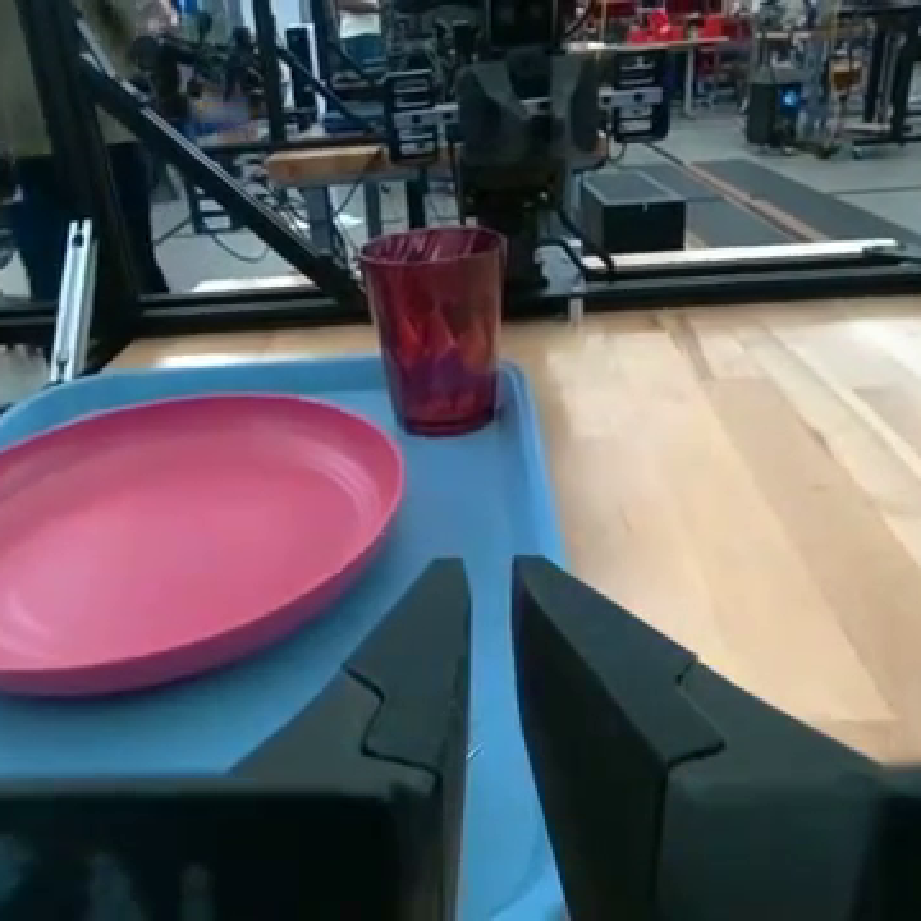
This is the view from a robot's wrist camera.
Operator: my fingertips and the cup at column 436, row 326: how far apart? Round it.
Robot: approx. 38cm
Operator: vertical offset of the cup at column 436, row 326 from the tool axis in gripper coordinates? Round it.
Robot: down by 4cm
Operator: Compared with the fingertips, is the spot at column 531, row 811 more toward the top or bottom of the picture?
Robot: bottom
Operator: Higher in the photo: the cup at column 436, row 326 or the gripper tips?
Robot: the cup at column 436, row 326
